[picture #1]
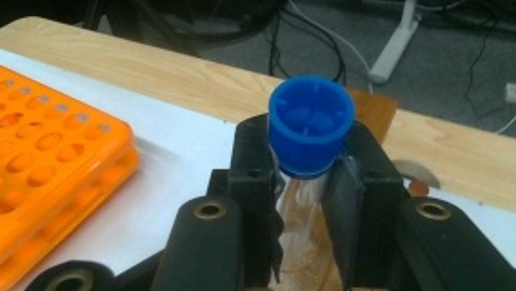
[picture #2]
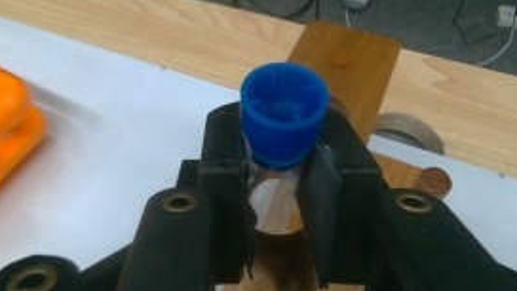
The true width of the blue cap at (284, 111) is 1.4 centimetres.
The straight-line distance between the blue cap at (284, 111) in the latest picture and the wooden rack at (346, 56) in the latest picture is 7.6 centimetres.
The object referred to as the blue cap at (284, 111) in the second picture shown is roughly 2.1 centimetres long.
